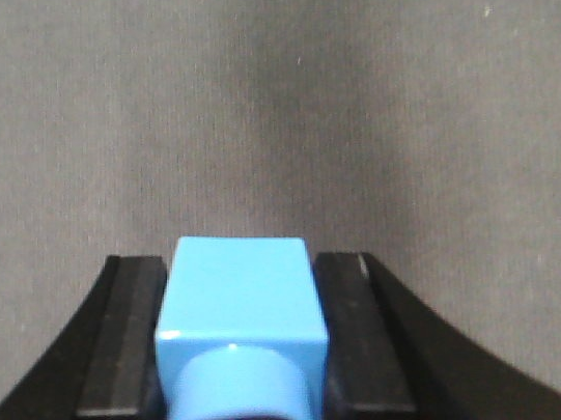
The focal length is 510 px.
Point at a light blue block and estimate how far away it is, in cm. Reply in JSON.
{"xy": [241, 336], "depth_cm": 8.0}
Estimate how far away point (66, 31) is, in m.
0.268
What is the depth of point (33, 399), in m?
0.072
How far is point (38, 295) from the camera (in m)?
0.252
